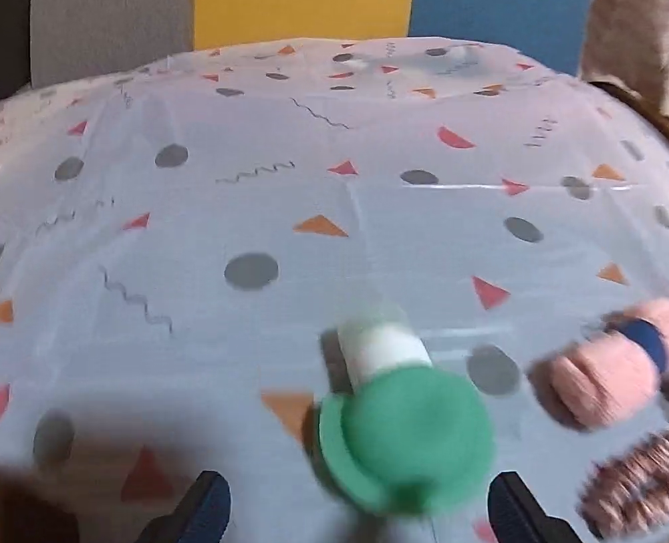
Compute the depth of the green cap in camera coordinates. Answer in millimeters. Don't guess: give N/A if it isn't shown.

140 mm

